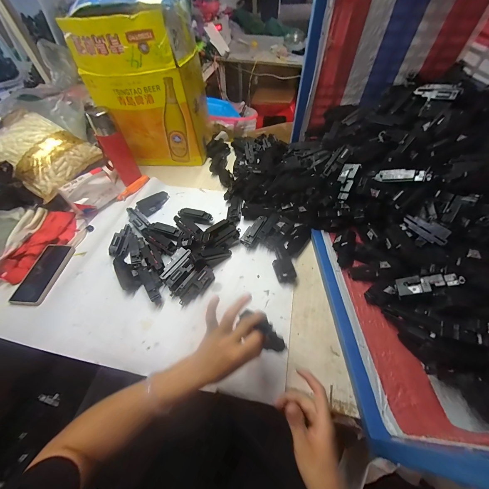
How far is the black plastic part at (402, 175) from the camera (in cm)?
49.9
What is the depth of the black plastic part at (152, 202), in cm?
70.7
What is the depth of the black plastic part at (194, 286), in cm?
52.8
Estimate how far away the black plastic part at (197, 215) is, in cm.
66.3
